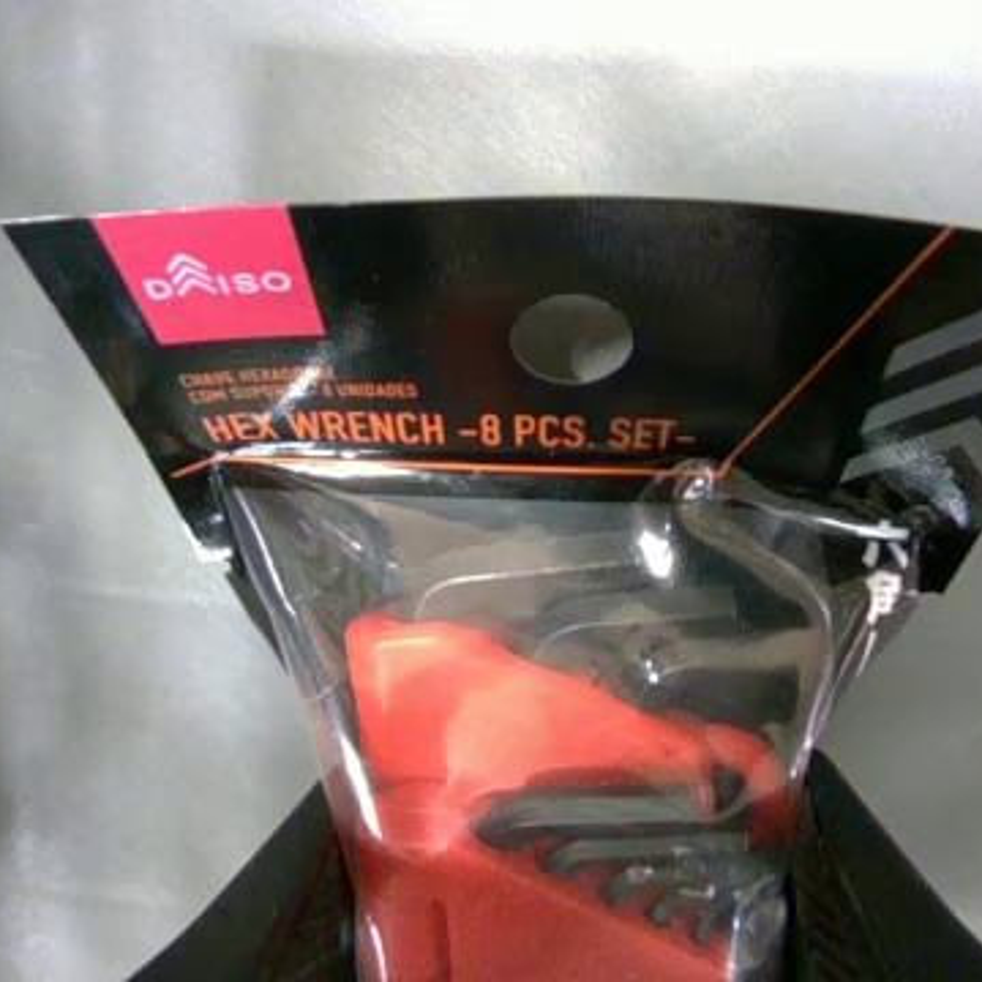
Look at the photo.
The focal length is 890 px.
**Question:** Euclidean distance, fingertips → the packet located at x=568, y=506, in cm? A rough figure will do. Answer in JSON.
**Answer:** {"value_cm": 4}

